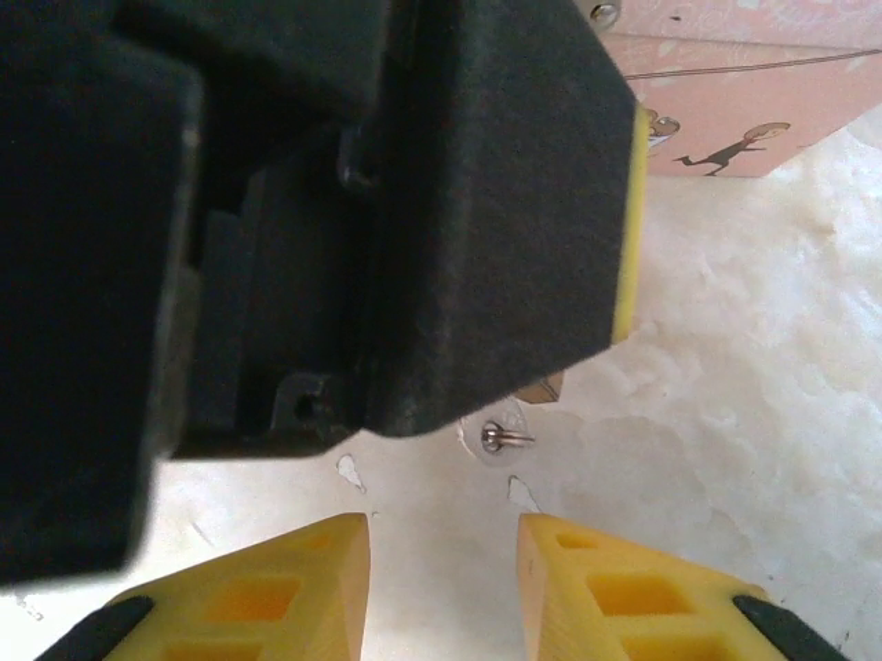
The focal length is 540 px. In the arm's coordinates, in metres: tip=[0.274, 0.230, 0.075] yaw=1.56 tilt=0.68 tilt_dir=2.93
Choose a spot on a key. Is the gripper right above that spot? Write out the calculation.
Key: at (505, 438)
Spot straight below the gripper: (405, 506)
Error right in the image ≈ 0.031 m
Error up in the image ≈ 0.019 m
Image right, in the arm's axes = (cos(yaw), sin(yaw)) = (cos(1.56), sin(1.56)) = (0.011, 1.000)
Image up, in the arm's axes = (-sin(yaw), cos(yaw)) = (-1.000, 0.011)
Move = error right × image right + error up × image up = 0.031 × (0.011, 1.000) + 0.019 × (-1.000, 0.011) = (-0.019, 0.031) m
Target = tip + move = (0.274, 0.230) + (-0.019, 0.031) = (0.255, 0.261) m
Distance to move = √((-0.019)² + 0.031²) = 0.036 m
Lined up (within 0.02 m)? 0.036 ≥ 0.02, so no
